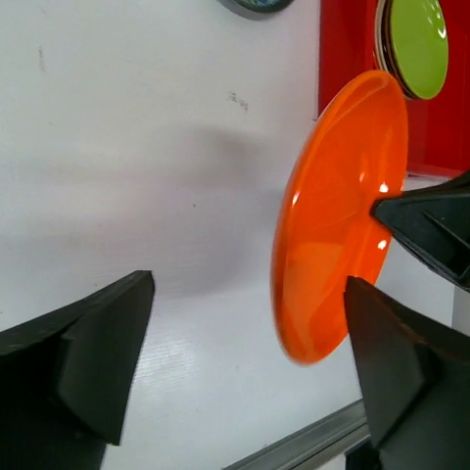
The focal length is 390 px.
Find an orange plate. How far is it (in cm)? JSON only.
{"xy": [352, 164], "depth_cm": 23.0}
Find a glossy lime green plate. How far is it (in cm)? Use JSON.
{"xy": [416, 20], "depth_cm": 48.9}
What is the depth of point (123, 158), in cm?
30.9
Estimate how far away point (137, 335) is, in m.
0.13
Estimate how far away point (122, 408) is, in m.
0.12
